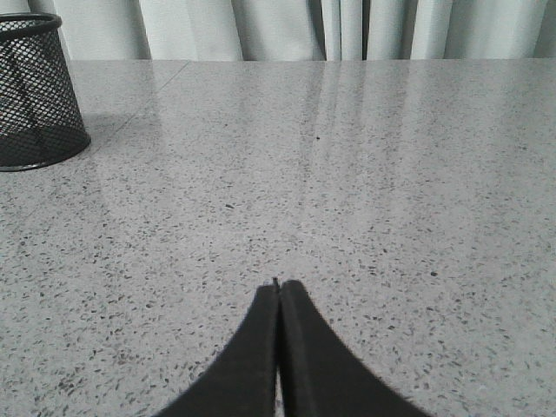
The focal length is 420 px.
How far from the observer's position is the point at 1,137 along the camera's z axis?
311 mm

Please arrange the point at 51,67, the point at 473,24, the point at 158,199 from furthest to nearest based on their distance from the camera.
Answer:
the point at 473,24
the point at 51,67
the point at 158,199

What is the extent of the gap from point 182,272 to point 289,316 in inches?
5.44

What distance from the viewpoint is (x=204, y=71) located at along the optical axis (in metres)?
0.532

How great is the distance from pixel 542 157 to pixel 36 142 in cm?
37.3

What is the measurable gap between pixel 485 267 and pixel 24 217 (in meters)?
0.268

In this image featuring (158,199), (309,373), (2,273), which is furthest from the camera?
(158,199)

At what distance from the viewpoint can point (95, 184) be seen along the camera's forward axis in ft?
0.984

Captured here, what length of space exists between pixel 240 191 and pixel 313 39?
0.385 meters

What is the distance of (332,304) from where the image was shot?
198mm

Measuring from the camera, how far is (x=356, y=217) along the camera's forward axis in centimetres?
25.7

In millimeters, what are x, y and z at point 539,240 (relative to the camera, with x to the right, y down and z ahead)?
(141, 22, 234)

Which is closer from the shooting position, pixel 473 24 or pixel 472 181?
pixel 472 181

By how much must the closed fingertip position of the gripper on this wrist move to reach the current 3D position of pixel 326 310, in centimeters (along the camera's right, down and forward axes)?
(2.0, 1.9, 7.8)

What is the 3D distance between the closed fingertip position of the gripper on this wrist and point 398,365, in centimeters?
7.8

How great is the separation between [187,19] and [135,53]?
10.0 cm

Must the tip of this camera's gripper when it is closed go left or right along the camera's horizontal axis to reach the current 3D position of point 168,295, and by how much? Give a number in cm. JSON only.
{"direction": "left", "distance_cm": 5.5}

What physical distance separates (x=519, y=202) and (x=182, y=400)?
0.259 metres

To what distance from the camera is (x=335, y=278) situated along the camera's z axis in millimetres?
213

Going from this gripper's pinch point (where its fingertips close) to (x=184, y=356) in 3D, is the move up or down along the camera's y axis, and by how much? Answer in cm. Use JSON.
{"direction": "down", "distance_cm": 3.3}

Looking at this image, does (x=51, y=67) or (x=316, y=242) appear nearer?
(x=316, y=242)

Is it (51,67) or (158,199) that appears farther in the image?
(51,67)

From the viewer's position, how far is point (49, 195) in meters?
0.290

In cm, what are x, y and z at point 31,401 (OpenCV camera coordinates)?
(-9.4, 7.6, 16.1)

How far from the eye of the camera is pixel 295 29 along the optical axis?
1.945 feet

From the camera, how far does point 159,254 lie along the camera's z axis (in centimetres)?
23.3

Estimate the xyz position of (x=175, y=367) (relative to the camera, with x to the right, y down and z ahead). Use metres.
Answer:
(-0.042, 0.067, 0.172)
